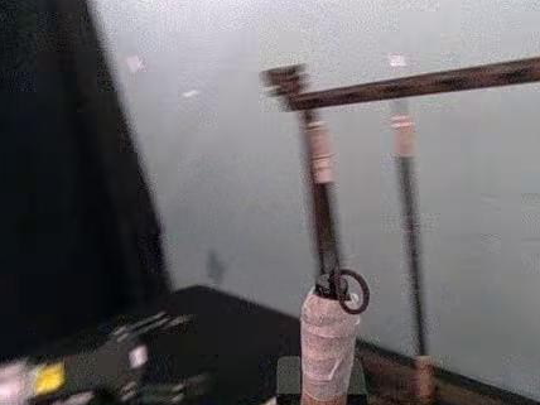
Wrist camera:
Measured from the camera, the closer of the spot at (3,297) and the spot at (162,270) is the spot at (3,297).
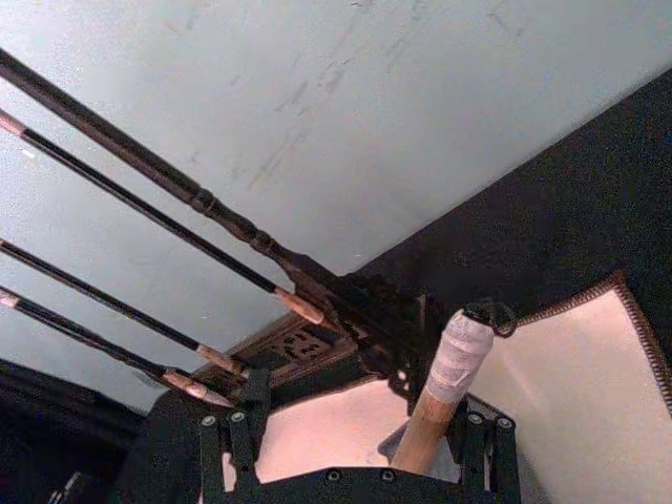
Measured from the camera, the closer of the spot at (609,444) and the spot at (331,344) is the spot at (609,444).
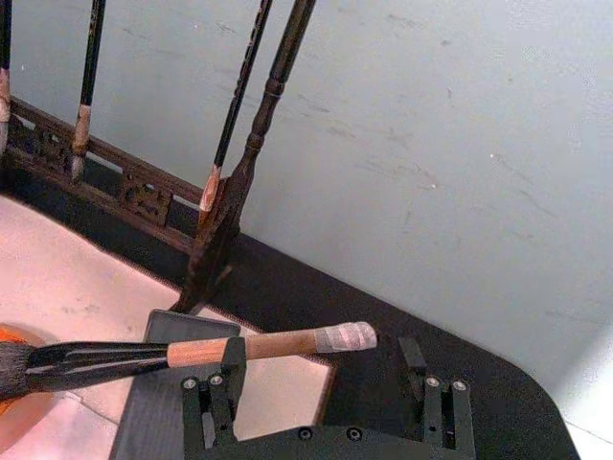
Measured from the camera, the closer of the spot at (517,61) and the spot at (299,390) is the spot at (299,390).
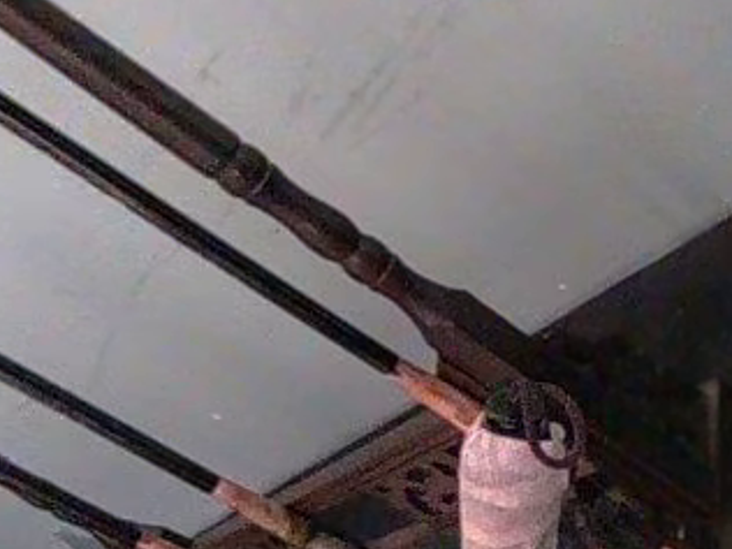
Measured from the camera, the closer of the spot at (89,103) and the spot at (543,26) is the spot at (543,26).
